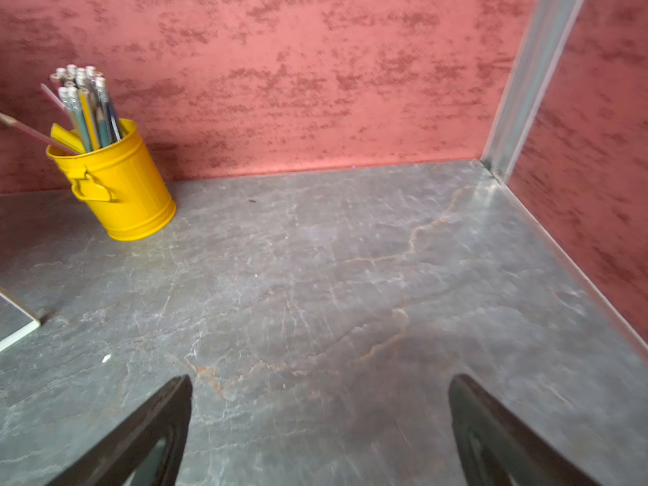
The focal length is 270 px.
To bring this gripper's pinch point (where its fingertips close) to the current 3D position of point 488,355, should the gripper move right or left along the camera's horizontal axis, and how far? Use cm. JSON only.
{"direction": "right", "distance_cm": 13.8}

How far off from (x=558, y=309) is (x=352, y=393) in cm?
20.2

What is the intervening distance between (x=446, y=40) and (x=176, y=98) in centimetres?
38.9

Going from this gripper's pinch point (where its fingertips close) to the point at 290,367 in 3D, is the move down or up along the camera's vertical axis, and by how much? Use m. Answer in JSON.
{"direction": "down", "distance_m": 0.049}

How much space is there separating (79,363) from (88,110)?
218mm

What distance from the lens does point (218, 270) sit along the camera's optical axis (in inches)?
12.19

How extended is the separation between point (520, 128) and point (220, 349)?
48.8cm

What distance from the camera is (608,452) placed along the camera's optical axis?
0.186 metres

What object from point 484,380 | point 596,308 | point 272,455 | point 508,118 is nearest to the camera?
point 272,455

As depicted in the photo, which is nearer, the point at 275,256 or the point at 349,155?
the point at 275,256

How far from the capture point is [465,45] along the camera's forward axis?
36.9 centimetres

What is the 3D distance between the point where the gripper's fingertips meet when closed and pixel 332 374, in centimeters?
14.0

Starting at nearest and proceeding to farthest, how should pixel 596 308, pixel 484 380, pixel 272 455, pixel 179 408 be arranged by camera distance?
pixel 179 408
pixel 272 455
pixel 484 380
pixel 596 308

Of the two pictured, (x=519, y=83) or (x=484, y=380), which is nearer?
(x=484, y=380)

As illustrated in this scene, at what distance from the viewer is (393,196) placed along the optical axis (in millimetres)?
386

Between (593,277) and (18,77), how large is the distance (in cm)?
79.7

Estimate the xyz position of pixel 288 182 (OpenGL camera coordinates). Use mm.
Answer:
(-56, 88, -425)

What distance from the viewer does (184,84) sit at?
0.385m

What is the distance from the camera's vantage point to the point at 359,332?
251mm

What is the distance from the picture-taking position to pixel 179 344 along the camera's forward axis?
25.1 centimetres

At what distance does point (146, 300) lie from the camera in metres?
0.286

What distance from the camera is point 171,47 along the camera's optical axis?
35.5 centimetres

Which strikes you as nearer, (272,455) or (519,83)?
(272,455)

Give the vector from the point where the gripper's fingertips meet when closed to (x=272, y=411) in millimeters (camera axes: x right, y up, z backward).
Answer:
(-37, -71, -113)

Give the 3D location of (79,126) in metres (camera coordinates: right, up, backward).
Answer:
(-0.242, 0.107, -0.258)

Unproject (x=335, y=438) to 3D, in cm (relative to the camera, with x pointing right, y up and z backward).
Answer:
(0.7, -12.9, -19.6)

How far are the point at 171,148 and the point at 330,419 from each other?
0.449 m
